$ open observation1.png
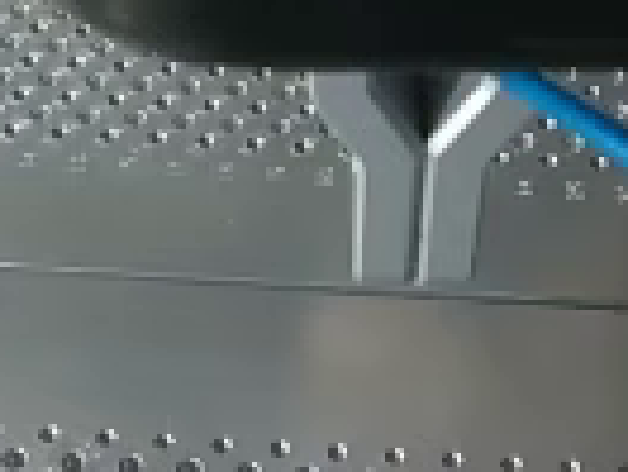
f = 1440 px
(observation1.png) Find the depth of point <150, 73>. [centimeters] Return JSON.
{"value_cm": 61.1}
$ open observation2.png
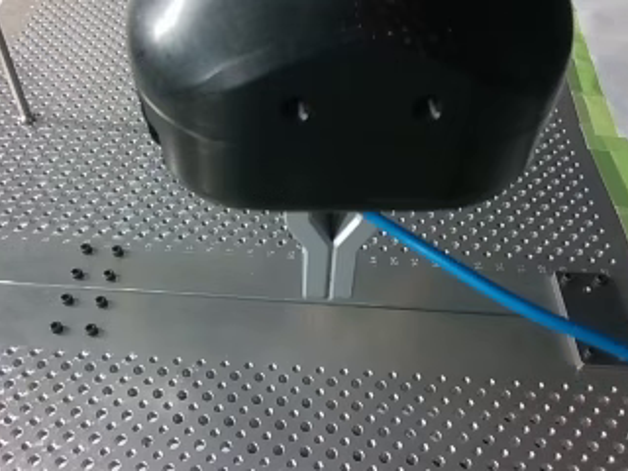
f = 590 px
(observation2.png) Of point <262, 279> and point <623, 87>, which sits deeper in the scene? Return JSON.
{"value": "point <623, 87>"}
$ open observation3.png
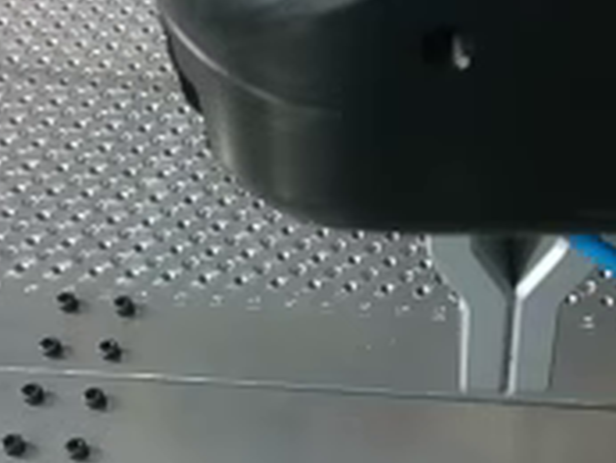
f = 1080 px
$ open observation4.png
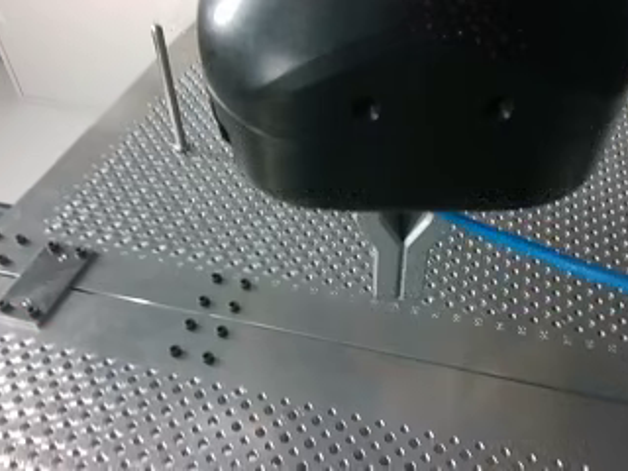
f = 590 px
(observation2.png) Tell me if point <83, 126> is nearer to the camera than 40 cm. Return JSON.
{"value": false}
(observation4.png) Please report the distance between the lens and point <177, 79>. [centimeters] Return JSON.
{"value_cm": 87.5}
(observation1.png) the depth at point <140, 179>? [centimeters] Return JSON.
{"value_cm": 57.4}
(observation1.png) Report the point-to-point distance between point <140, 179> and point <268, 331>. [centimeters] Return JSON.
{"value_cm": 8.9}
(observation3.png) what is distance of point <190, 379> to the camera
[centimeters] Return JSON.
{"value_cm": 55.2}
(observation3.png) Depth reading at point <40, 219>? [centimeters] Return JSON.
{"value_cm": 64.0}
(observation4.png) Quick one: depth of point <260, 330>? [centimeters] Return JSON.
{"value_cm": 54.7}
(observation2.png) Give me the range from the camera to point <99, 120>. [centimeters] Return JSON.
{"value_cm": 70.0}
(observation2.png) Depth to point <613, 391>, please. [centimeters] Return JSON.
{"value_cm": 50.2}
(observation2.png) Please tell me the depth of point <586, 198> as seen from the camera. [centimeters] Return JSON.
{"value_cm": 65.3}
